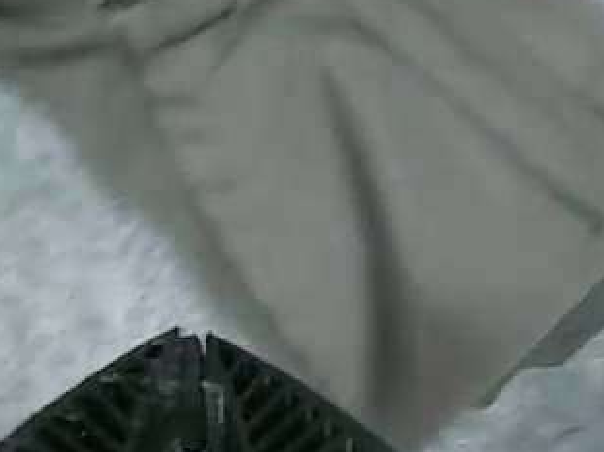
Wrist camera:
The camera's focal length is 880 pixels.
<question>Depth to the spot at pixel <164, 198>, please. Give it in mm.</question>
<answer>225 mm.</answer>
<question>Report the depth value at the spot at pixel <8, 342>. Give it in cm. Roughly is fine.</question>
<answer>24 cm.</answer>
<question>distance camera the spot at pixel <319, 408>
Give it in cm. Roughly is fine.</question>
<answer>11 cm.</answer>
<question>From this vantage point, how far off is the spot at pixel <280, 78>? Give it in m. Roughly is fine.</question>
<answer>0.22 m.</answer>
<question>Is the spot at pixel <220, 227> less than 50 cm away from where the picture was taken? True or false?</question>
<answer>True.</answer>
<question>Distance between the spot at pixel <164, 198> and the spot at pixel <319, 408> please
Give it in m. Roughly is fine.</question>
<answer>0.12 m.</answer>
